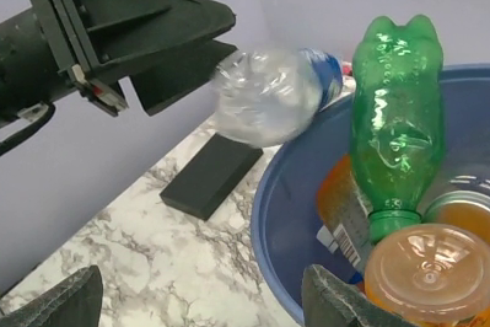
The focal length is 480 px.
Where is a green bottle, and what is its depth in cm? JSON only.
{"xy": [399, 59], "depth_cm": 31.7}
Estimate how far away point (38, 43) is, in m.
0.276
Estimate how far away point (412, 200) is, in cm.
29.5
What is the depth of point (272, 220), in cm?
35.1
